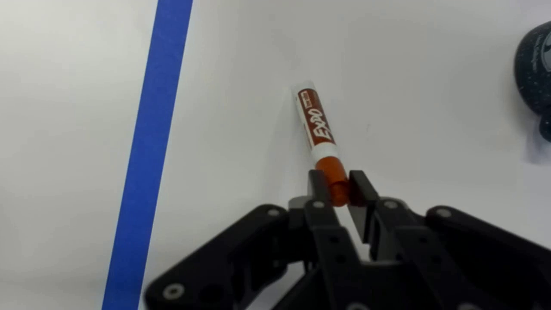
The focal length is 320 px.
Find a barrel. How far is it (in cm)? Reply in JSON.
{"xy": [317, 116], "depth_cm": 21.3}
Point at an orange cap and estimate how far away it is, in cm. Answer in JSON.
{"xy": [331, 168], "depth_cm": 17.5}
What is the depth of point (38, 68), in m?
0.210
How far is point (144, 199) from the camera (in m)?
0.228
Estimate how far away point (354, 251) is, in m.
0.092
